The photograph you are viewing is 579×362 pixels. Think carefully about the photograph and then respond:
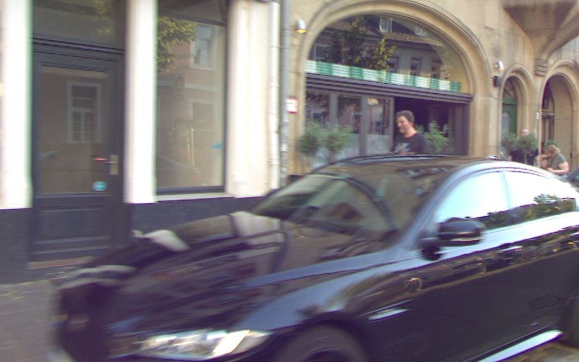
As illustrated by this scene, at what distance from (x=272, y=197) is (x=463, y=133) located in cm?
788

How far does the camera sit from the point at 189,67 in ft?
28.7

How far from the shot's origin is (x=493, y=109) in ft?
36.5

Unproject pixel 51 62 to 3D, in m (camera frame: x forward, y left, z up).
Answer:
(6.53, 2.57, 1.25)

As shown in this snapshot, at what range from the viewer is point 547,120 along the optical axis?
1466cm

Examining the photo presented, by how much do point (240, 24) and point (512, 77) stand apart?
23.0ft

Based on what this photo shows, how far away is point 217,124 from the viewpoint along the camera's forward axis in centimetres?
805

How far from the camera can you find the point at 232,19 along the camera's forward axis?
7.62m

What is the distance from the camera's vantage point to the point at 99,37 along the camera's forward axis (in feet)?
22.3

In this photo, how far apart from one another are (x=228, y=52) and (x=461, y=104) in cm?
543

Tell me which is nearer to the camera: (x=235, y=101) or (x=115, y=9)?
(x=115, y=9)

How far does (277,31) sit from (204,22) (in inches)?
51.1

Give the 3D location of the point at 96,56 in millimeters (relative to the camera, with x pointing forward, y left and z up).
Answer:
(6766, 2171, 1364)

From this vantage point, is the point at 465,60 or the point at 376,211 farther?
the point at 465,60

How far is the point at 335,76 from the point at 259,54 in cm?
159

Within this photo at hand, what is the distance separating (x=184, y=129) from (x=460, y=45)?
17.6 feet

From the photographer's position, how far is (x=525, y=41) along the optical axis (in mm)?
11699

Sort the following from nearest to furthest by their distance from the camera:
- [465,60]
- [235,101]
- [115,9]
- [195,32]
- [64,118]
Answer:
[115,9] → [235,101] → [195,32] → [465,60] → [64,118]

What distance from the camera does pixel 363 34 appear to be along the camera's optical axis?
14061mm

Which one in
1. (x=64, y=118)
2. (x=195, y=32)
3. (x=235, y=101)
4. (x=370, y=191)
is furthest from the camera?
(x=64, y=118)

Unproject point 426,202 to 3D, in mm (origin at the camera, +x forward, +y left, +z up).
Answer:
(3471, -821, -119)

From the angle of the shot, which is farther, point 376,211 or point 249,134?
point 249,134

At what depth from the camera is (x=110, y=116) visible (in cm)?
694
